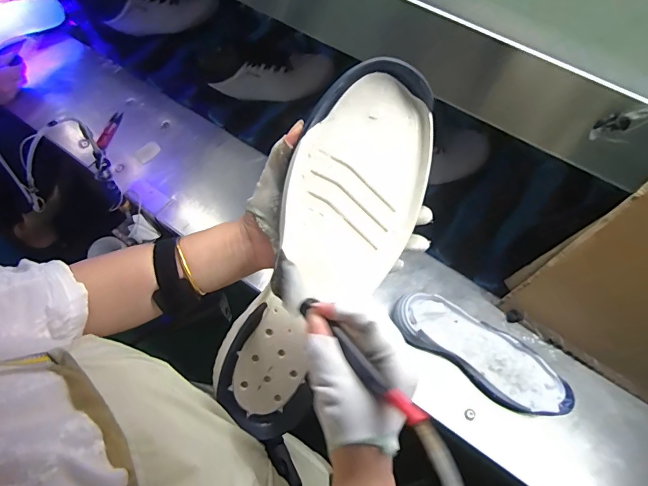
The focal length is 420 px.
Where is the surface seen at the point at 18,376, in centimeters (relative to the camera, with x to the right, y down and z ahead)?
(-17.1, 7.5, 21.7)

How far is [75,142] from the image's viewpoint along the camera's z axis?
0.858 metres

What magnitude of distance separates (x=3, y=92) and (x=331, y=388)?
1001mm

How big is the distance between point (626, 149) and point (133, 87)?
98.3 cm

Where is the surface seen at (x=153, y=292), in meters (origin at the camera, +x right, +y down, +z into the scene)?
(-0.160, 0.047, 0.377)

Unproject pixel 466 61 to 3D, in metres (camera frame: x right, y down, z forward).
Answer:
(0.257, -0.333, 0.790)

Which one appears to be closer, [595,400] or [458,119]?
[595,400]

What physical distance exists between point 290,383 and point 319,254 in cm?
12.7

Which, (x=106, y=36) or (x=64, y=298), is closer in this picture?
(x=64, y=298)

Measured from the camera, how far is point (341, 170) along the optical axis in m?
0.375

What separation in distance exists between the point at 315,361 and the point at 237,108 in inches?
30.86

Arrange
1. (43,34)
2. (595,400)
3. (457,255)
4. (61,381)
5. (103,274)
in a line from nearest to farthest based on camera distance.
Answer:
(61,381) → (103,274) → (595,400) → (457,255) → (43,34)

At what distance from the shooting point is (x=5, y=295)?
0.274 m

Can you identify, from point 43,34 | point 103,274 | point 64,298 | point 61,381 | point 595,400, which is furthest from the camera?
point 43,34

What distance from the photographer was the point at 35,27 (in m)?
0.942

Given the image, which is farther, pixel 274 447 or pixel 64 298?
pixel 274 447

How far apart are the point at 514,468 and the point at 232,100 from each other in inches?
34.41

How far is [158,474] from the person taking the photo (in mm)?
224

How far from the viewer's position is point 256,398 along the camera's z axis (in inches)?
15.24

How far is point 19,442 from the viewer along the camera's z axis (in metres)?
0.182

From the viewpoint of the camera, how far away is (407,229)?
388 millimetres

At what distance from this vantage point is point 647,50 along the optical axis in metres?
0.416

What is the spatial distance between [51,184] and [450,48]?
976mm
